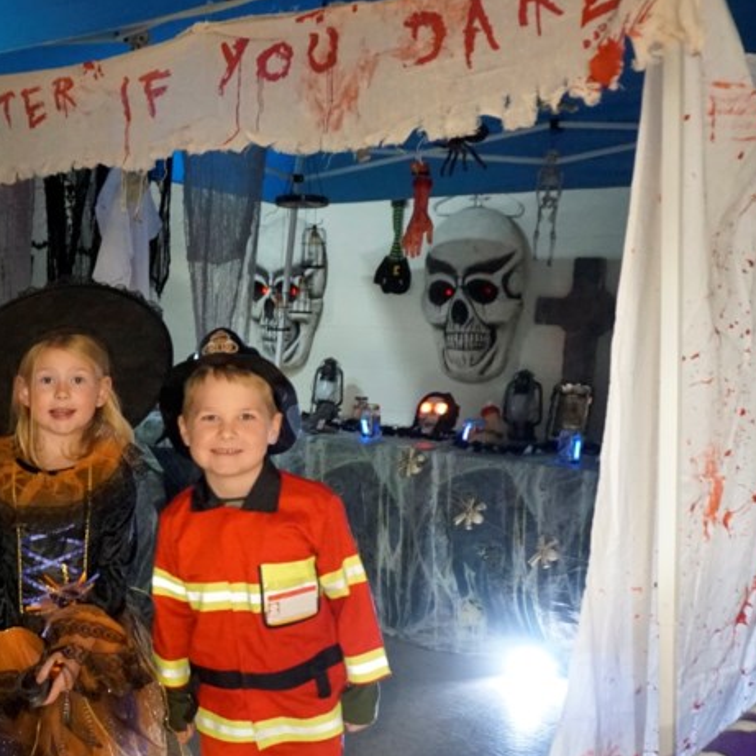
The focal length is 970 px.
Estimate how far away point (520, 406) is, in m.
4.754
